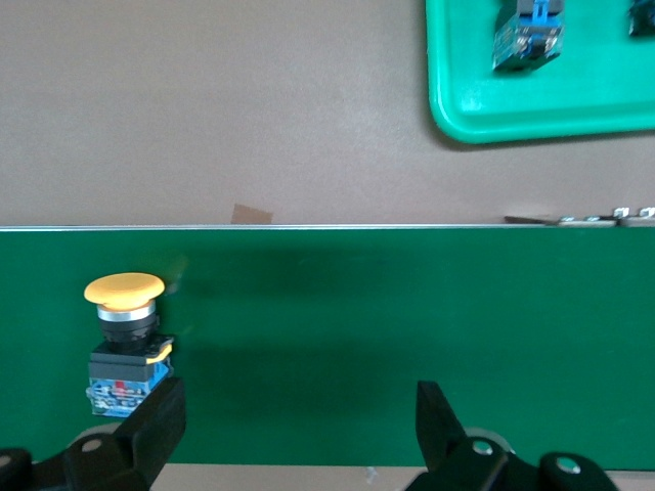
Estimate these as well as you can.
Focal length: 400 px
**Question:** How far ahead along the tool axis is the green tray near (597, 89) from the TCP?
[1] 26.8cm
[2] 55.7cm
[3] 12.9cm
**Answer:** 3

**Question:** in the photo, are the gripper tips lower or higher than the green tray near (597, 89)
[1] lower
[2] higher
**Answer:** 1

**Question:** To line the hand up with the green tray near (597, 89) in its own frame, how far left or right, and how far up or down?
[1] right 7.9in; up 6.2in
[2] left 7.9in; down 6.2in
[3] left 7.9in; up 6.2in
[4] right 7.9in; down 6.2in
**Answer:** 1

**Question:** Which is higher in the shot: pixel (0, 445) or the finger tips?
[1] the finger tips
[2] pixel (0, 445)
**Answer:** 1

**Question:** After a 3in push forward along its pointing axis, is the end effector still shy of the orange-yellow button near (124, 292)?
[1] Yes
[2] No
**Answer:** 2

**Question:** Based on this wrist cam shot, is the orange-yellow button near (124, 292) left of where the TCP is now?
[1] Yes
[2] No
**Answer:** 1

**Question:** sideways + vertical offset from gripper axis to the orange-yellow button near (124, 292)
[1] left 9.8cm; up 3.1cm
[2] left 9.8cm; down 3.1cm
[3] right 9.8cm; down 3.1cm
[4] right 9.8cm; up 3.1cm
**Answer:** 1

